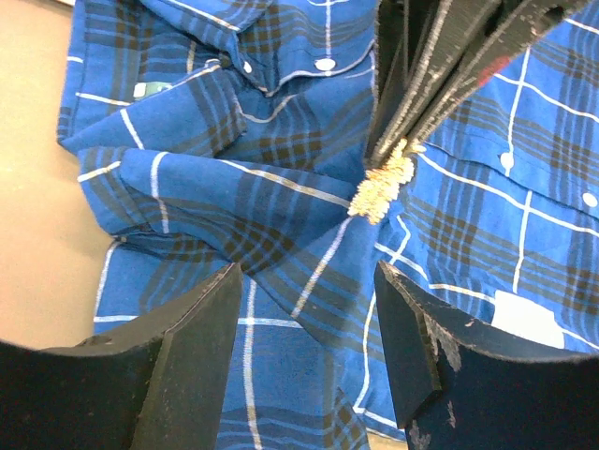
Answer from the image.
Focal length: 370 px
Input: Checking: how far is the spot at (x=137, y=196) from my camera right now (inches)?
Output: 8
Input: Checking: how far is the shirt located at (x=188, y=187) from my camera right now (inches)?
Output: 8
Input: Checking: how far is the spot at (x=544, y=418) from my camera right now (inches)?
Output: 2
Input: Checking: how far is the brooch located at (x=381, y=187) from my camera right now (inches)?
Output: 6
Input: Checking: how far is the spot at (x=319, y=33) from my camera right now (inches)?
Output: 12
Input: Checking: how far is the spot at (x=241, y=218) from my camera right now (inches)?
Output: 8
